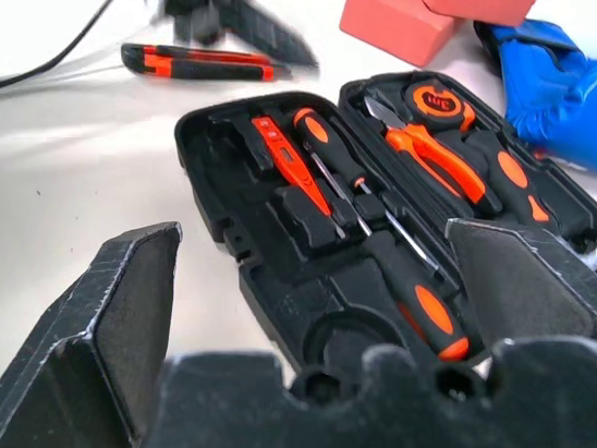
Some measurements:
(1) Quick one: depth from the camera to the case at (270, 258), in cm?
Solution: The camera is separated from the case at (270, 258) by 25.7 cm.
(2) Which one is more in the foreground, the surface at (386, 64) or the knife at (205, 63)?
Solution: For the surface at (386, 64) versus the knife at (205, 63), closer to the camera is the knife at (205, 63).
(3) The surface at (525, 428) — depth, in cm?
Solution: The surface at (525, 428) has a depth from the camera of 4.2 cm.
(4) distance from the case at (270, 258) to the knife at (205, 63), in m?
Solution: The estimated distance from the knife at (205, 63) to the case at (270, 258) is 0.207 m.
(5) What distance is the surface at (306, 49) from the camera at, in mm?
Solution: In this image, the depth of the surface at (306, 49) is roughly 291 mm.
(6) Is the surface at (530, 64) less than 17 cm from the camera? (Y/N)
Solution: N
